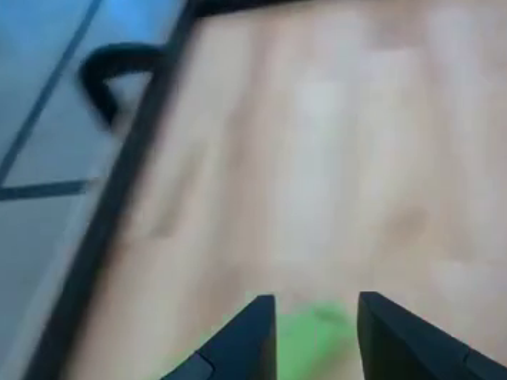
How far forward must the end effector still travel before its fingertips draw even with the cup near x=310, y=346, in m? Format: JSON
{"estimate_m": 0.130}
